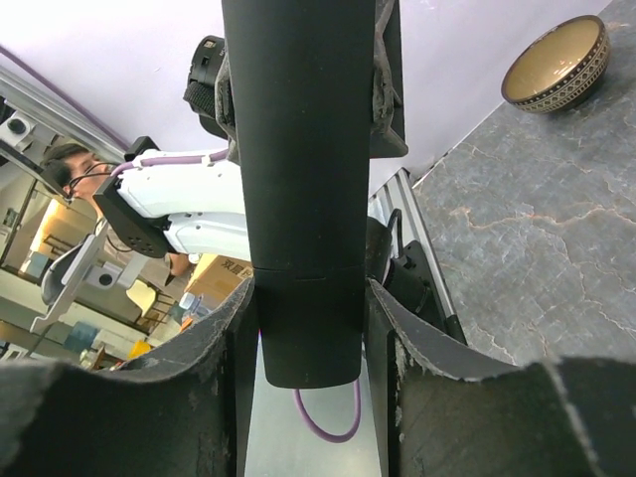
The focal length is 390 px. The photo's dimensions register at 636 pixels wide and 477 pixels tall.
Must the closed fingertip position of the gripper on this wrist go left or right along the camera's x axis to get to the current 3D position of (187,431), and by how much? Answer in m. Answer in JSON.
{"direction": "left", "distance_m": 0.017}

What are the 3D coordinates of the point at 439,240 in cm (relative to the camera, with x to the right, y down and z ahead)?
(16.5, 0.3, 52.0)

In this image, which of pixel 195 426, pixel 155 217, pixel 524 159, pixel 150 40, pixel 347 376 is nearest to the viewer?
pixel 195 426

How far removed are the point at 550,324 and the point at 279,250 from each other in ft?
1.018

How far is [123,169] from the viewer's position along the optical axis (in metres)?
0.414

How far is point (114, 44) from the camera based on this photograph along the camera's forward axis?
605 mm

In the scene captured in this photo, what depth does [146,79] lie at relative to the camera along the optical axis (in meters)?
0.637

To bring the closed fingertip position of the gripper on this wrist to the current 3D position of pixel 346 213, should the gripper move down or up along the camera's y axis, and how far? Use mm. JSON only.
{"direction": "up", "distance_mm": 26}

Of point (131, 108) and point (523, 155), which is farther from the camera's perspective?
point (131, 108)

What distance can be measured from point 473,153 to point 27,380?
0.603 metres

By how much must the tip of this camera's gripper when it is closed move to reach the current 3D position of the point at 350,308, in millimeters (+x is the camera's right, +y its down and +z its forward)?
(14, 6, -14)

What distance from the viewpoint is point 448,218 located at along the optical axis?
1.744ft

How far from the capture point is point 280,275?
4.98 inches

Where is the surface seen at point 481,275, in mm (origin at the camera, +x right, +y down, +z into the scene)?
(183, 41, 429)

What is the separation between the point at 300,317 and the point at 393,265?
13.09 inches

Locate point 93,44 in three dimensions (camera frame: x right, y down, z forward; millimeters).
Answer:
(-351, -308, 607)

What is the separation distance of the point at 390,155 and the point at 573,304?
0.265 metres

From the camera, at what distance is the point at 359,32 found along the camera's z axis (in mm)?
96

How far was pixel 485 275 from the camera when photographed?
0.423 metres

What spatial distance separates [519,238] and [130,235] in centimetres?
43.7

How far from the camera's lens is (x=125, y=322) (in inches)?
158.98

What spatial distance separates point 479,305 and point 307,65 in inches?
14.72

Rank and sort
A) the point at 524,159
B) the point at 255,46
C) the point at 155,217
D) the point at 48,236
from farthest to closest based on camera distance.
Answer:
the point at 48,236 → the point at 524,159 → the point at 155,217 → the point at 255,46

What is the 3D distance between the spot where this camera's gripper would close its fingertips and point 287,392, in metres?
0.531

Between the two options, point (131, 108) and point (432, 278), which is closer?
point (432, 278)

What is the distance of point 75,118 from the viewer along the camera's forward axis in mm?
656
